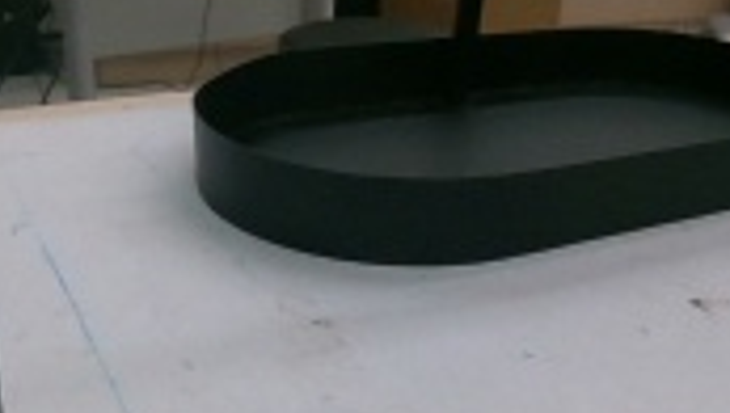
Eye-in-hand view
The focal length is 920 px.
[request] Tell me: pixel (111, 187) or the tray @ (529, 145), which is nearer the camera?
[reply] pixel (111, 187)
